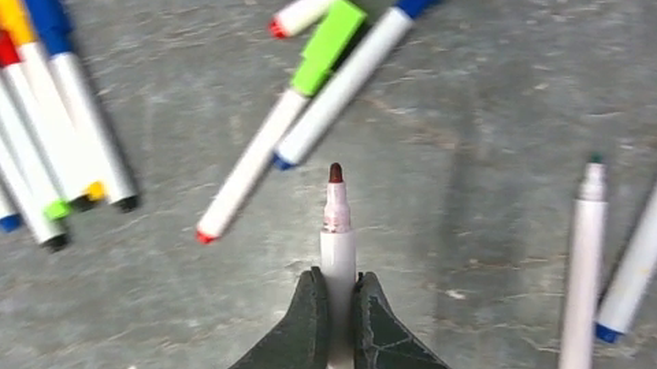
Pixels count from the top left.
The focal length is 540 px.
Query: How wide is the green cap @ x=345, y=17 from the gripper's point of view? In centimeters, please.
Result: 1.2 cm
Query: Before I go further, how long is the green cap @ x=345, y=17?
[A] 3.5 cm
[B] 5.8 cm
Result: A
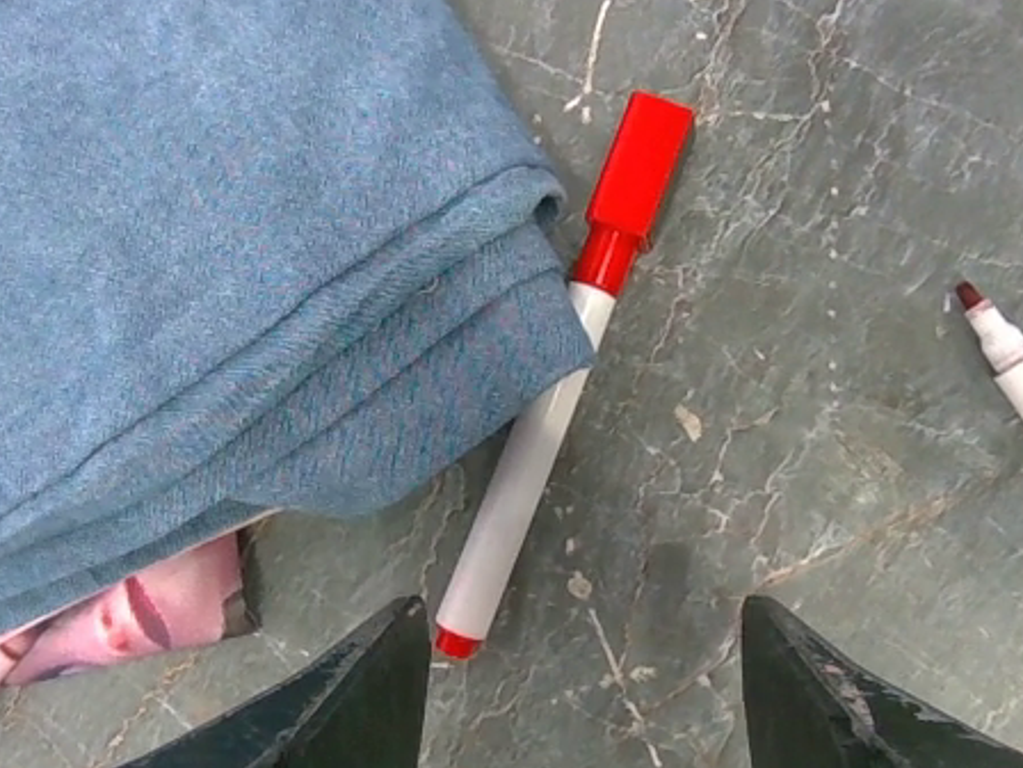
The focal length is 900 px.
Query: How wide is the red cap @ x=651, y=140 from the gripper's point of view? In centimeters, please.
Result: 1.1 cm
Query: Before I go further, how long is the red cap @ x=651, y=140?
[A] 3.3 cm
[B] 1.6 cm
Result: A
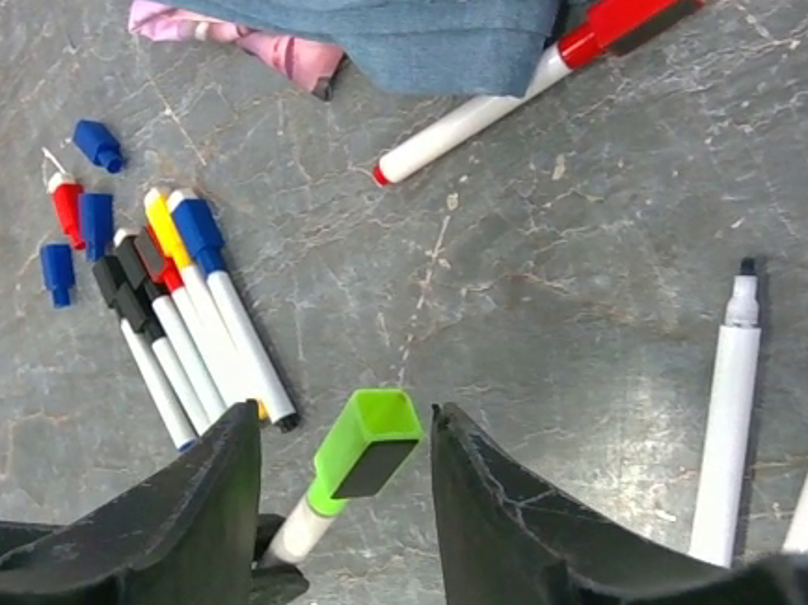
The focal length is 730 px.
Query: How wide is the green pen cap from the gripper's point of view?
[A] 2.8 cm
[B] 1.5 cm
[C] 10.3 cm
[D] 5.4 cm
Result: B
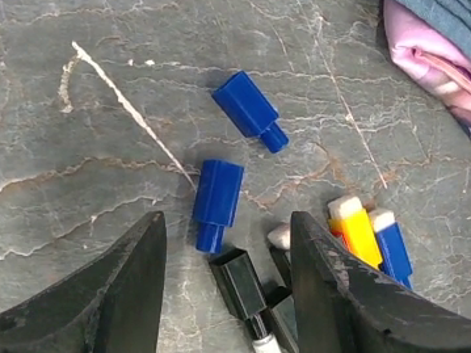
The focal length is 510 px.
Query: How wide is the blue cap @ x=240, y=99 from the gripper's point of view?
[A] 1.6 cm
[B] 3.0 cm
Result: A
